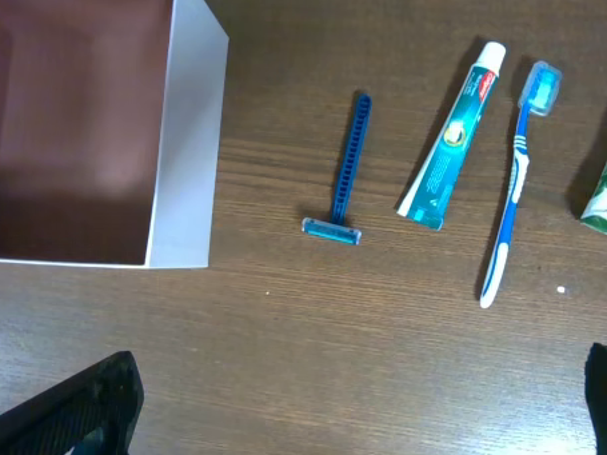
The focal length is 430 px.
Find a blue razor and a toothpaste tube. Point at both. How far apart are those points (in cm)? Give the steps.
Blue razor: at (331, 230), depth ~ 32.2 cm
Toothpaste tube: at (423, 206), depth ~ 32.4 cm
Gap across the image ~ 7.1 cm
Depth gap = 32.4 - 32.2 = 0.2 cm
Distance = sqrt(gap across the image**2 + depth gap**2) = sqrt(7.1**2 + 0.2**2) = 7.1 cm
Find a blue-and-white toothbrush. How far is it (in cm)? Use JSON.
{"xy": [535, 103], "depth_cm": 32.4}
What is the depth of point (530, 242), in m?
0.33
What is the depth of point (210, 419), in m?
0.33
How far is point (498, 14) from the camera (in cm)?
34.8
